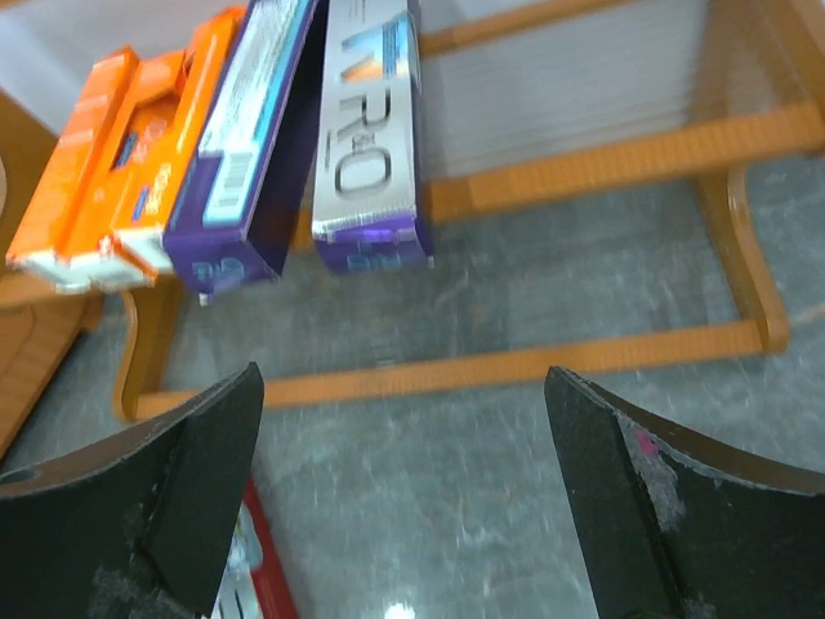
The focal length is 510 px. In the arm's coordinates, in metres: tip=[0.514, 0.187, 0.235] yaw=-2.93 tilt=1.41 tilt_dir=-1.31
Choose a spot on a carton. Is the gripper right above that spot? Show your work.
Carton: at (368, 222)
Where the gripper would land: (503, 503)
Gap right in the image ≈ -0.020 m
Gap up in the image ≈ 0.078 m
Image right, in the arm's axes = (cos(yaw), sin(yaw)) = (cos(-2.93), sin(-2.93)) = (-0.978, -0.210)
Image up, in the arm's axes = (-sin(yaw), cos(yaw)) = (0.210, -0.978)
Move = gap right · image right + gap up · image up = -0.020 · (-0.978, -0.210) + 0.078 · (0.210, -0.978) = (0.036, -0.072) m
Goal = tip + move = (0.514, 0.187) + (0.036, -0.072) = (0.550, 0.115) m
Length of the move = √(0.036² + (-0.072)²) = 0.080 m
Lined up (within 0.02 m)? 0.080 ≥ 0.02, so no
